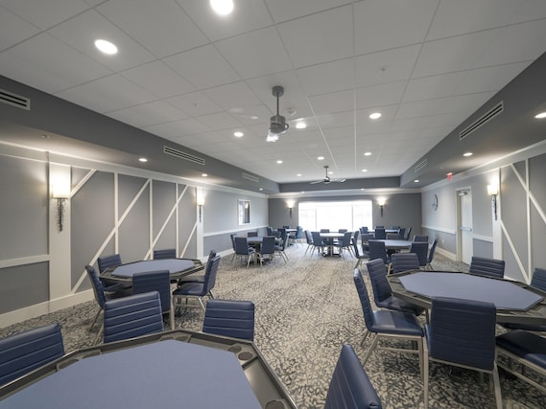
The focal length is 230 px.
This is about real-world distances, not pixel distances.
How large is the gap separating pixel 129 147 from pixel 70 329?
9.17 ft

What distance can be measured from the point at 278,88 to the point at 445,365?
3489mm

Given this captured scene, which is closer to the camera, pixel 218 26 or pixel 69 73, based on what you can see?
pixel 218 26

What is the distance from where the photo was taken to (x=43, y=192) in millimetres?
3989

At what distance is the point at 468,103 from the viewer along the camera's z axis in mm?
3175

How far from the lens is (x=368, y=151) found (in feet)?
18.9

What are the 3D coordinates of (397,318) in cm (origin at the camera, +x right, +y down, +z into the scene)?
(131, 119, 239)

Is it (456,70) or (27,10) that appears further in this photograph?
(456,70)

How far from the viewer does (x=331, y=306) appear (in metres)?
3.90

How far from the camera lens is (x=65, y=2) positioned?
172cm

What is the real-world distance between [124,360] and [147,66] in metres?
2.57

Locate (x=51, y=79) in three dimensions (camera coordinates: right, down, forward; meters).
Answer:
(-2.42, -1.37, 2.69)

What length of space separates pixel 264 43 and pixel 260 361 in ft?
8.02

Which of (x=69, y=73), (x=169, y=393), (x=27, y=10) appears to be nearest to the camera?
(x=169, y=393)

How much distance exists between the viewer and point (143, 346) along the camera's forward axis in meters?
1.48

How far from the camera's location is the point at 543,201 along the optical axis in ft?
11.9

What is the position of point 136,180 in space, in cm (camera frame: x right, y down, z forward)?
(-316, -56, 562)

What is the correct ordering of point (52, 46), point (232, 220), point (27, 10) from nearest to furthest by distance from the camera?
point (27, 10), point (52, 46), point (232, 220)

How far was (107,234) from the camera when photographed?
4.95 m

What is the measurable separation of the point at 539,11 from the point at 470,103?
1.70 metres

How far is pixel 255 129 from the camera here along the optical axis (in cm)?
422

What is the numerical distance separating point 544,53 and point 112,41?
12.9 ft

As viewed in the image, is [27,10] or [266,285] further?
[266,285]
